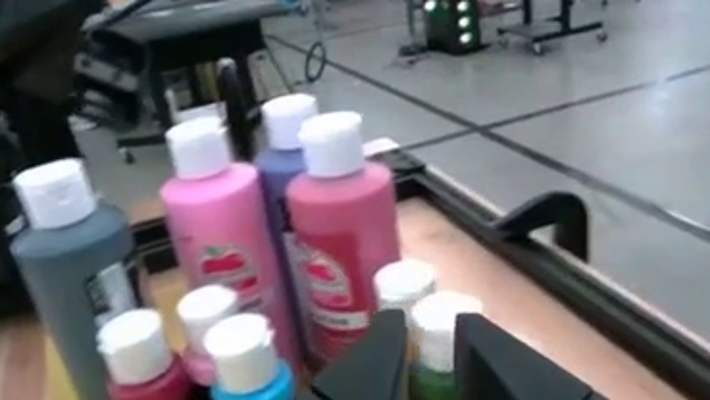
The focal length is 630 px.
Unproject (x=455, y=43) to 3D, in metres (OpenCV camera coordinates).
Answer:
(0.777, -1.206, 4.887)

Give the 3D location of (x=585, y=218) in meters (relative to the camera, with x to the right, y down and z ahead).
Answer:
(0.178, 0.014, 0.477)

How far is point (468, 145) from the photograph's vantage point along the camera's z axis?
10.303 feet

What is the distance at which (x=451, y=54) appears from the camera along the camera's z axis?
4.96 metres

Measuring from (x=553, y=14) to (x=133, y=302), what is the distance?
5.49 metres

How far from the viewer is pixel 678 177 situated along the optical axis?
2492 millimetres

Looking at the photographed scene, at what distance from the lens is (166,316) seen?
0.47 m

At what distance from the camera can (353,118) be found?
28.8cm

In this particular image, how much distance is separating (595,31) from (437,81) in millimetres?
1469

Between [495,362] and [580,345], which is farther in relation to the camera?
[580,345]

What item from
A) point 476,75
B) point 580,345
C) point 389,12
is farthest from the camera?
point 389,12

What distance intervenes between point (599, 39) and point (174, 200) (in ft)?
16.15

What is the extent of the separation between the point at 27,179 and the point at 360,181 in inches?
5.64

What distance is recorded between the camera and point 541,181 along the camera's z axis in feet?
8.62

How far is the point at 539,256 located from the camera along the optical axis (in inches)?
17.51

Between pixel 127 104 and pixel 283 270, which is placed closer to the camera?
pixel 283 270

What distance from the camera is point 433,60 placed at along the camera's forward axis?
16.047 feet

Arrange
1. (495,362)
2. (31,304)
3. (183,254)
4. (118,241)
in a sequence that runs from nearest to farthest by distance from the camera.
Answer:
(495,362)
(118,241)
(183,254)
(31,304)

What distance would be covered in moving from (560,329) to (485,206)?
16.2 cm

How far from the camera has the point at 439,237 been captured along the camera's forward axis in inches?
20.33

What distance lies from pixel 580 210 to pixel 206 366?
31.9 centimetres

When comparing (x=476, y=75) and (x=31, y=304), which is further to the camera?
(x=476, y=75)

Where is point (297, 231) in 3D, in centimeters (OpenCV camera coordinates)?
(-2.7, 1.5, 29.4)
